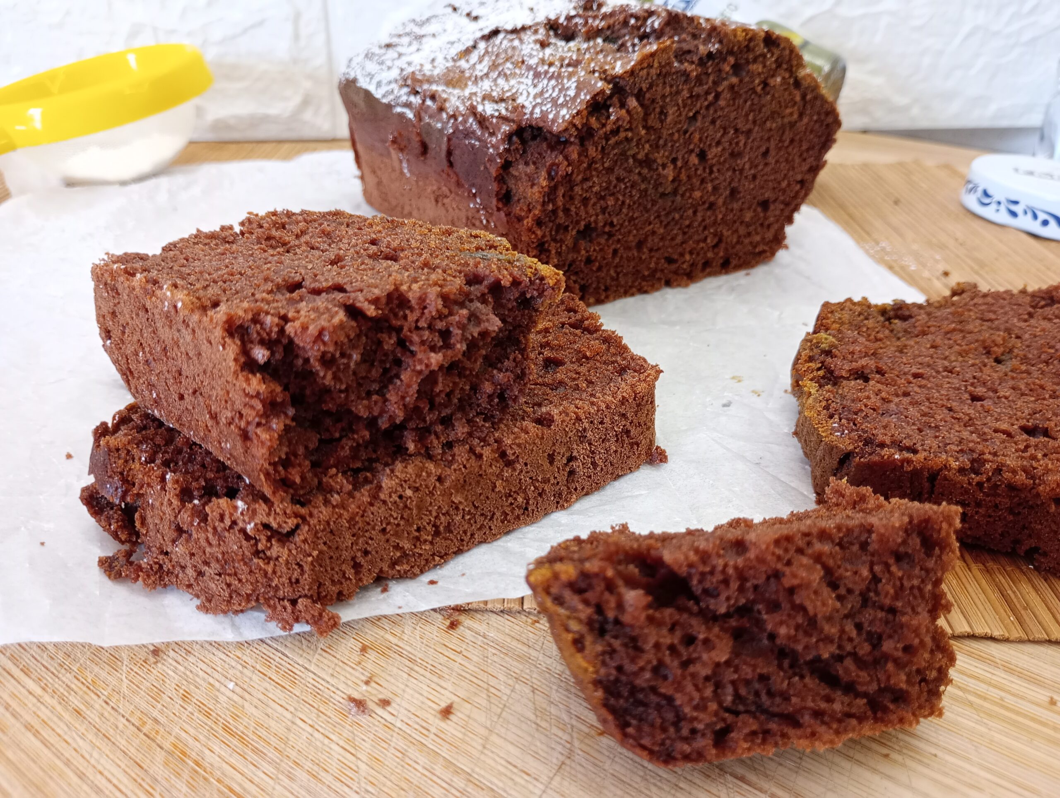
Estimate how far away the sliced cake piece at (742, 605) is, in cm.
14.0
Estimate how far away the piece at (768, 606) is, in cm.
14.0
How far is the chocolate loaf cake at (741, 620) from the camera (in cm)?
14.0
